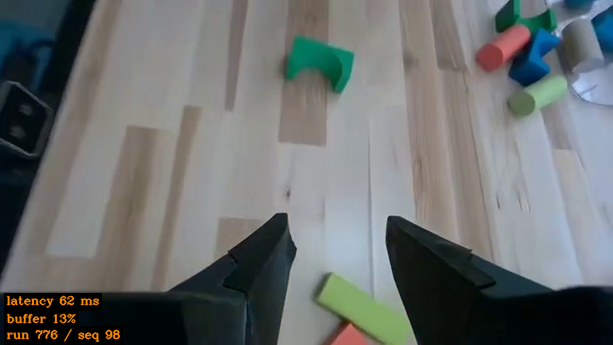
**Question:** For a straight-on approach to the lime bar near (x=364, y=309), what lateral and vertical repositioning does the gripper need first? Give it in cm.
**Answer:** 3.0cm right and 12.7cm down.

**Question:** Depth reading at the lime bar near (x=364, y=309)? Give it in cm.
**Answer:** Roughly 24.2cm.

